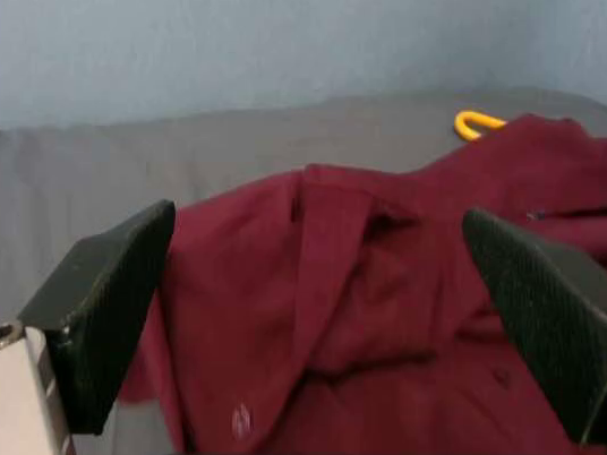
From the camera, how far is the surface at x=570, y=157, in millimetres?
382 mm.
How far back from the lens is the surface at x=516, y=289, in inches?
That's 4.1 in.
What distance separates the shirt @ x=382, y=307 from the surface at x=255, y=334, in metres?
I get 0.096 m.
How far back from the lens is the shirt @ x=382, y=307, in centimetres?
Approximately 27.9 cm.
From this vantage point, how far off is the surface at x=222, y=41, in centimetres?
That's 50.2 cm.
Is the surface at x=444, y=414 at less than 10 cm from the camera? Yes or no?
no
